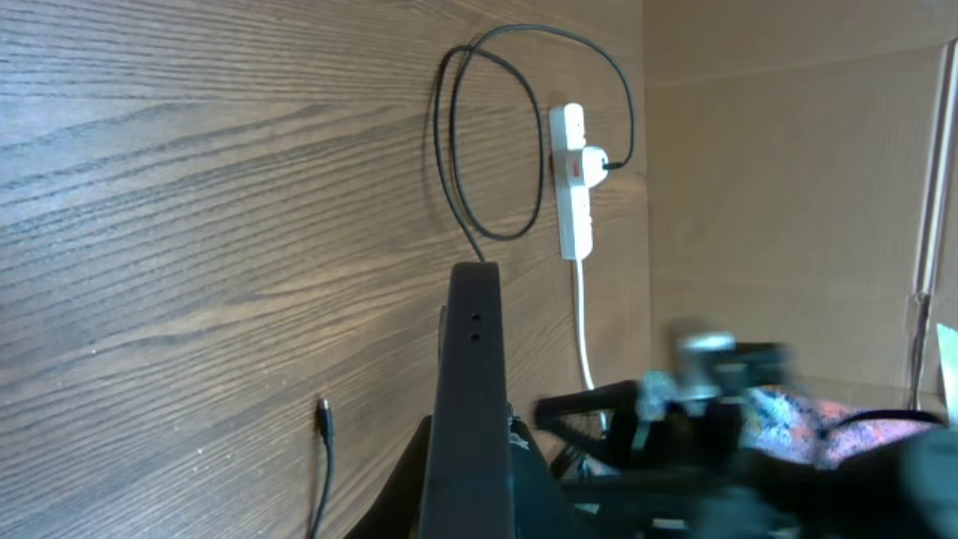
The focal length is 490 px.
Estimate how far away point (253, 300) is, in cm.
31.8
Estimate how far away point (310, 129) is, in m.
0.35
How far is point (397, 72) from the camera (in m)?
0.41
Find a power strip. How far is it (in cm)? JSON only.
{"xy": [580, 159], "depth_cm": 61.0}
